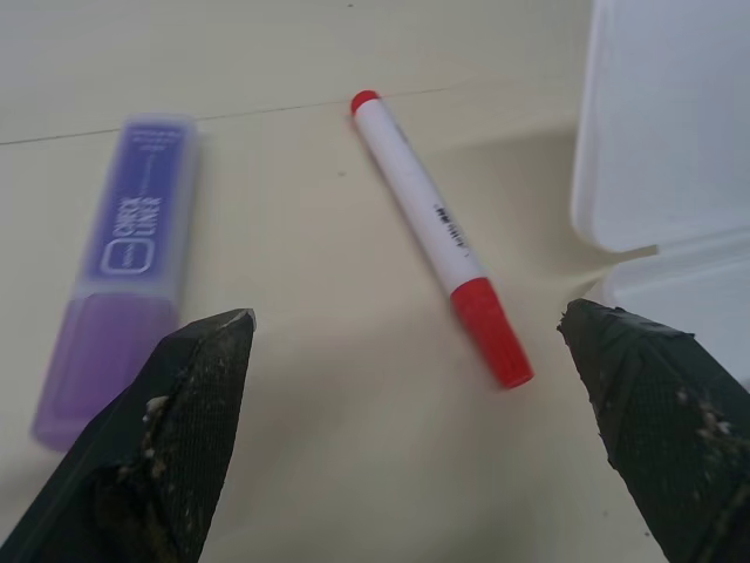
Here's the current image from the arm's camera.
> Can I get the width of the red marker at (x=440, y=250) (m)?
0.015 metres
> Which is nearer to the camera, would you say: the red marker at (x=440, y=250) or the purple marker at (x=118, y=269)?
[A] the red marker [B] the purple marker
[B]
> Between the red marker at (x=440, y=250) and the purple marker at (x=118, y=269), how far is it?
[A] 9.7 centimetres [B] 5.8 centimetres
[A]
